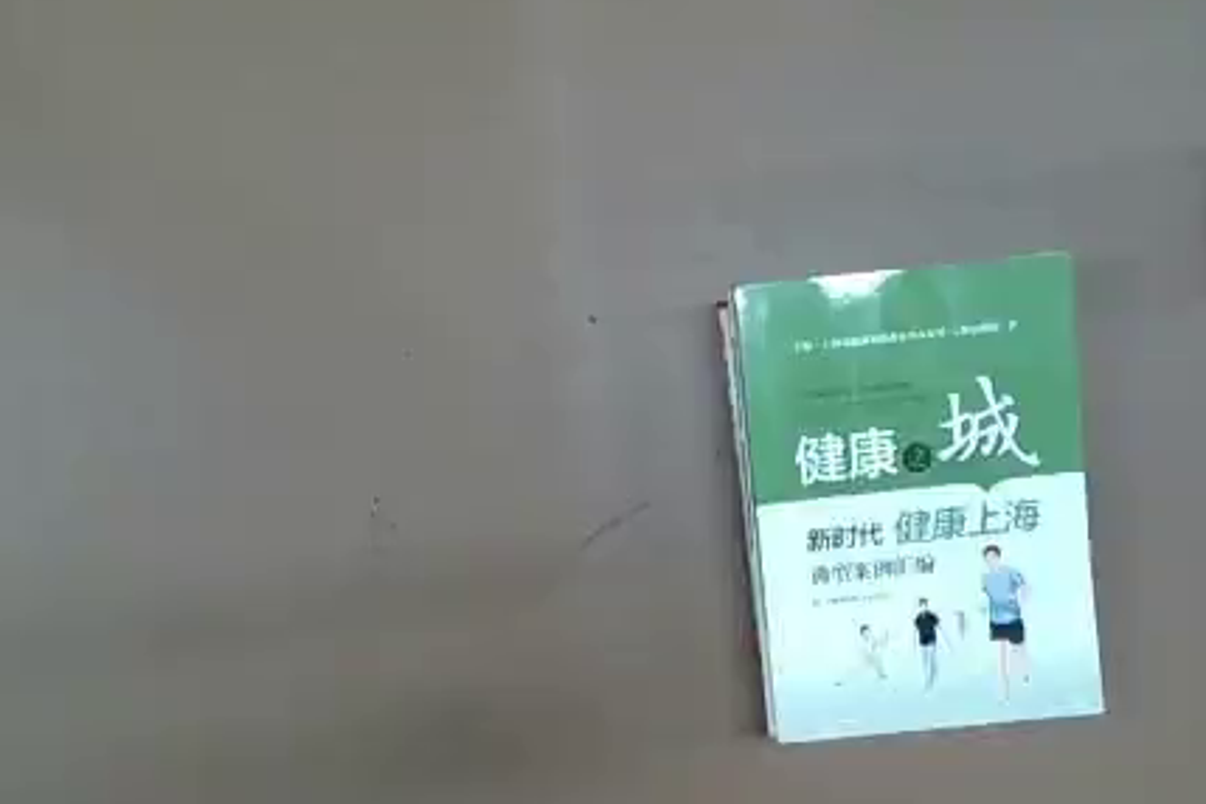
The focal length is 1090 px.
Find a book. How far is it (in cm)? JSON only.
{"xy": [903, 397], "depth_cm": 55.8}
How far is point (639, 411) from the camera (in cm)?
59.9
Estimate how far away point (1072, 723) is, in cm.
61.3
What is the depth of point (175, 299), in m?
0.594
